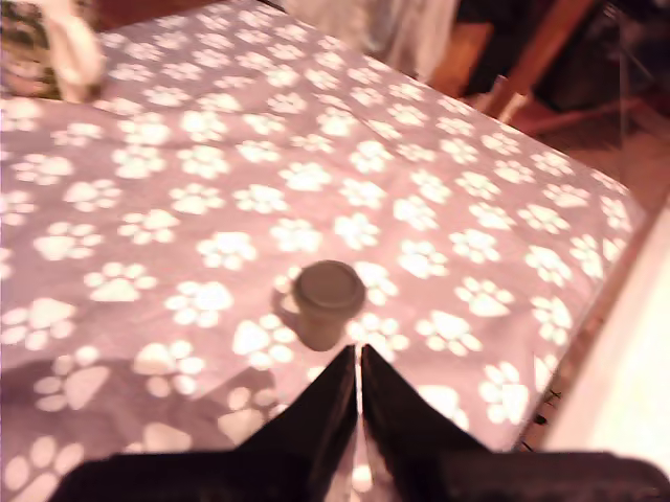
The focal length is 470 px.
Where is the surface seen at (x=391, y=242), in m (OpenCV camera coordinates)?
(0.035, -0.009, 0.309)

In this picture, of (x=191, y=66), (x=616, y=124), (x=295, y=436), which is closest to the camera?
(x=295, y=436)

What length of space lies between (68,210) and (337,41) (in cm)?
35.0

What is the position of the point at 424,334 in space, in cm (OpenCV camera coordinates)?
(4.8, 4.4, 26.2)

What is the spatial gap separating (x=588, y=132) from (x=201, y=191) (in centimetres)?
198.0

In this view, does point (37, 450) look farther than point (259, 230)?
No

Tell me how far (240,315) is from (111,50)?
320 mm

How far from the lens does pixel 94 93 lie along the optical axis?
1.230 ft

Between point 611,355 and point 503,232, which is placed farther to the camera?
point 503,232

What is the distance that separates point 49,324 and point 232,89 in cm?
25.7

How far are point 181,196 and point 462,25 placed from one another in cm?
43.0

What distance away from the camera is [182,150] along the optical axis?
0.340 m

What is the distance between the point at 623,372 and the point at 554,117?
1.902 m

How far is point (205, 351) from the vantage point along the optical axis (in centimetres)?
23.4

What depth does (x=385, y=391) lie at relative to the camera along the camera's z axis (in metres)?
0.098

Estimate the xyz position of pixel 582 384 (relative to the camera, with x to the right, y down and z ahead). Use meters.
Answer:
(0.133, 0.070, 0.258)

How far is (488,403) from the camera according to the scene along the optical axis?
0.240m

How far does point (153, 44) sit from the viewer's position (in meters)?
0.450

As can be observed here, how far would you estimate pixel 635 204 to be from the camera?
1.275 feet

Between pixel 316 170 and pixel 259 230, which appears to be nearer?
pixel 259 230

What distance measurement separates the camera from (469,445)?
3.04 inches

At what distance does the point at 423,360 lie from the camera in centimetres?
24.9

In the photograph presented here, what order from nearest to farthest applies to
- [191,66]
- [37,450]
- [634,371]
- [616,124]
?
[37,450], [634,371], [191,66], [616,124]
